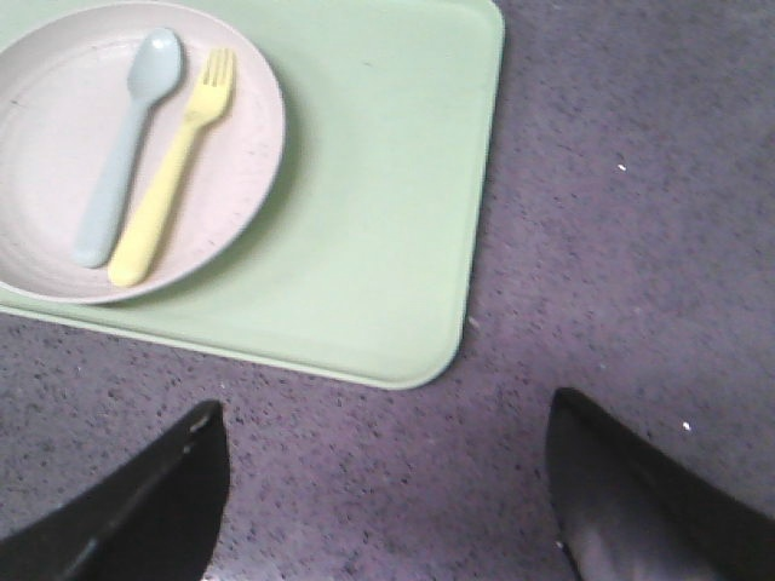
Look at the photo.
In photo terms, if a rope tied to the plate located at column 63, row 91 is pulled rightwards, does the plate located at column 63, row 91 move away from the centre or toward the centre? toward the centre
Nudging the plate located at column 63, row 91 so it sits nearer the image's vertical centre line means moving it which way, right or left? right
